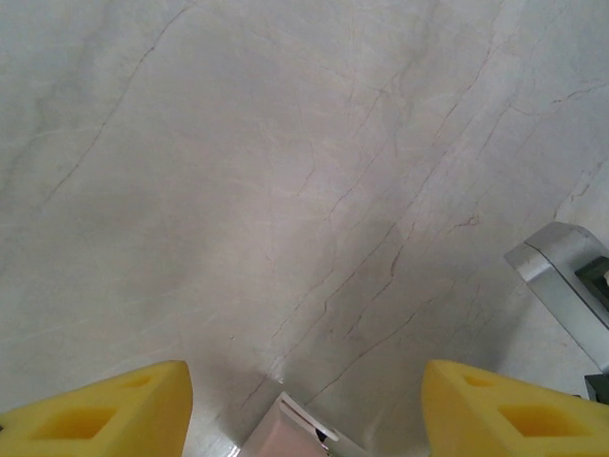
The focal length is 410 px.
Tell me the distance between the camera and pixel column 461, row 83. In mm, please. A rough figure will do. Format: JSON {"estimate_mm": 195}
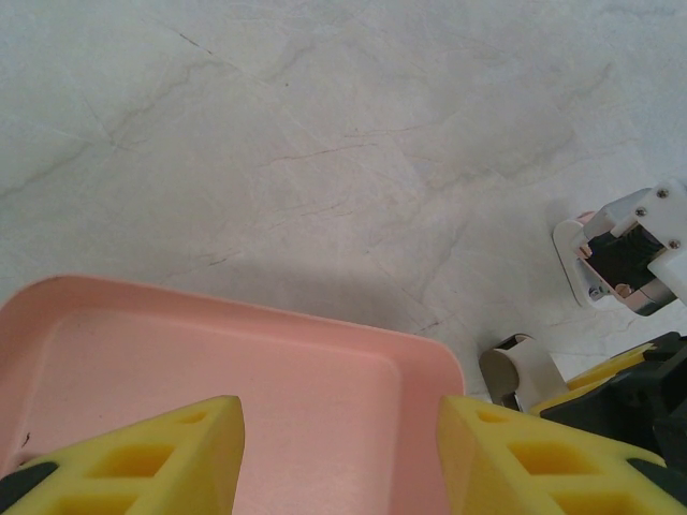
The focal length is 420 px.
Tell me the distance between the camera and pixel column 373, row 102. In mm, please. A rough figure will do. Format: JSON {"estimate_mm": 253}
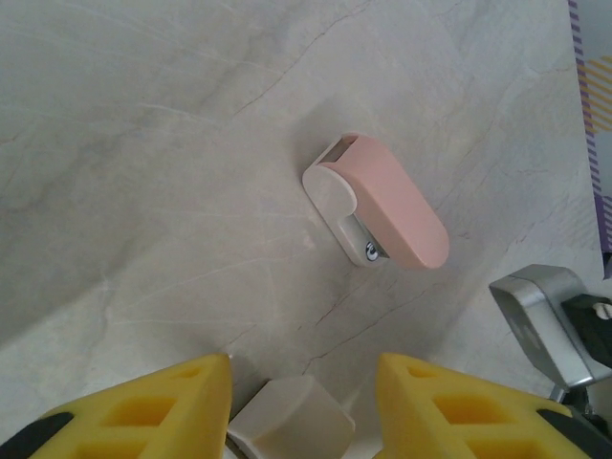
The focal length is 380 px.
Tell me the distance between the camera and pixel column 595, row 146. In mm, please. A rough figure will do. Format: JSON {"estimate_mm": 462}
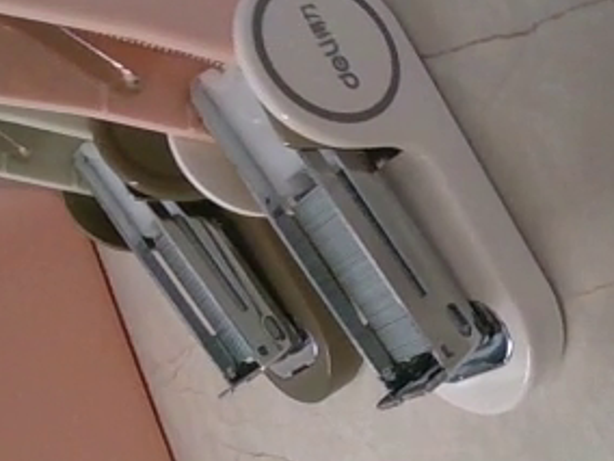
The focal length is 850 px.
Tell me the distance between the camera and pixel column 405, row 50. In mm, please. A rough figure will do. Format: JSON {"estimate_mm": 115}
